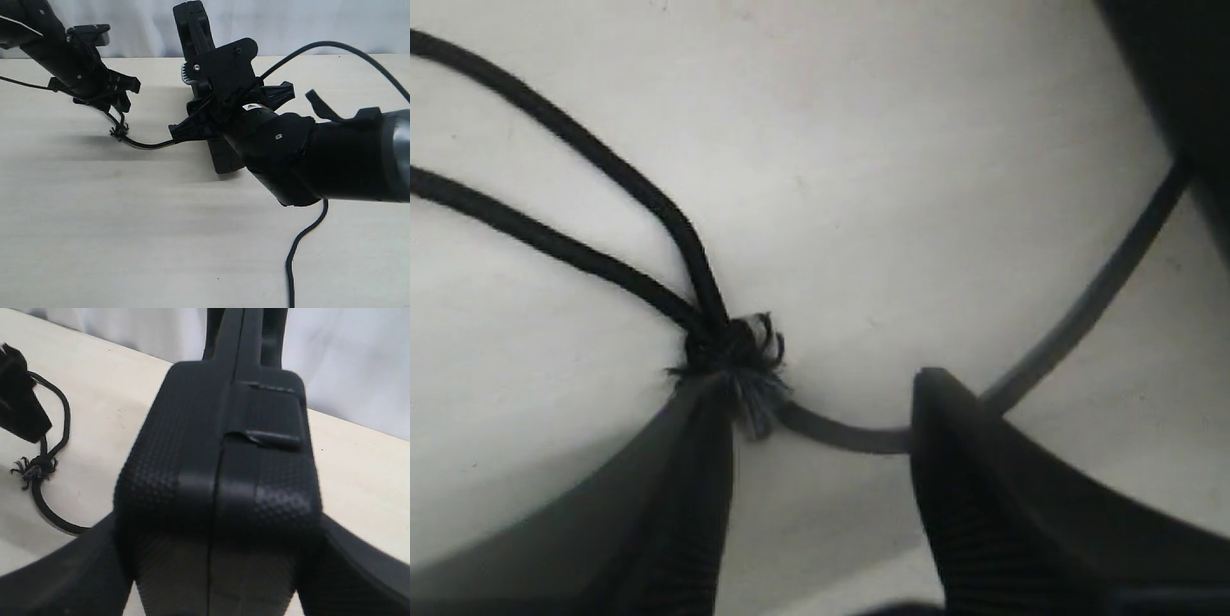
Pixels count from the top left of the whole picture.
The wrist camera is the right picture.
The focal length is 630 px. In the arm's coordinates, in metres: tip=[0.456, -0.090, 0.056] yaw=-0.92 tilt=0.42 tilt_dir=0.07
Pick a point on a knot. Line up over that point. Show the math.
Knot: at (737, 353)
Going straight down, the gripper lands at: (765, 383)
Error right in the picture ~ -0.009 m
Error up in the picture ~ 0.009 m
Picture right, in the arm's axes = (cos(yaw), sin(yaw)) = (cos(-0.92), sin(-0.92)) = (0.606, -0.796)
Picture up, in the arm's axes = (-sin(yaw), cos(yaw)) = (0.796, 0.606)
Move = error right * picture right + error up * picture up = -0.009 * (0.606, -0.796) + 0.009 * (0.796, 0.606) = (0.002, 0.013) m
Target = tip + move = (0.456, -0.090) + (0.002, 0.013) = (0.458, -0.077) m
Distance to move = sqrt(0.002**2 + 0.013**2) = 0.013 m
Already lined up (within 0.02 m)? 0.013 < 0.02, so yes
